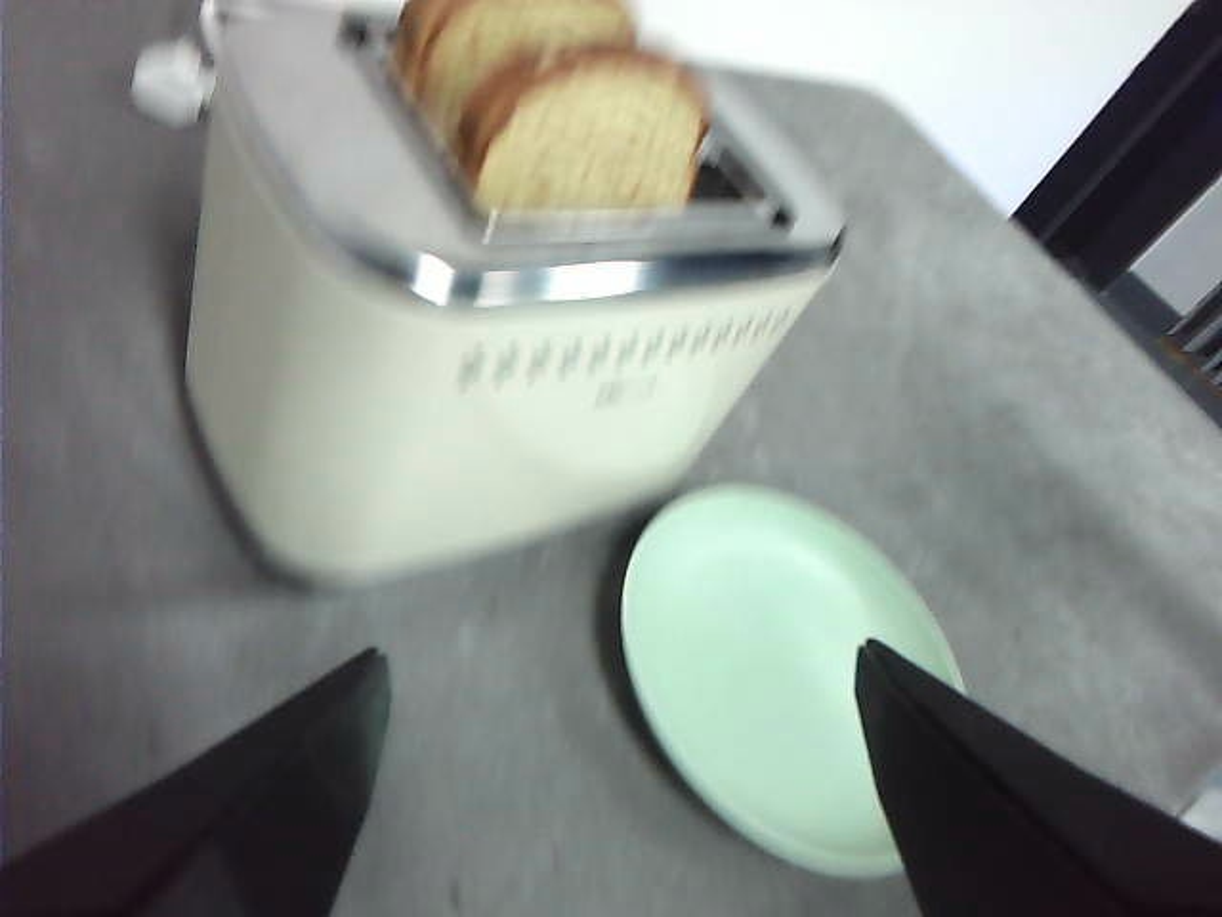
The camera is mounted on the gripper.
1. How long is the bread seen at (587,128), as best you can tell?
Roughly 9.6 cm.
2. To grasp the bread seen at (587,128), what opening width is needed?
Roughly 5.4 cm.
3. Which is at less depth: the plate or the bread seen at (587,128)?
The bread.
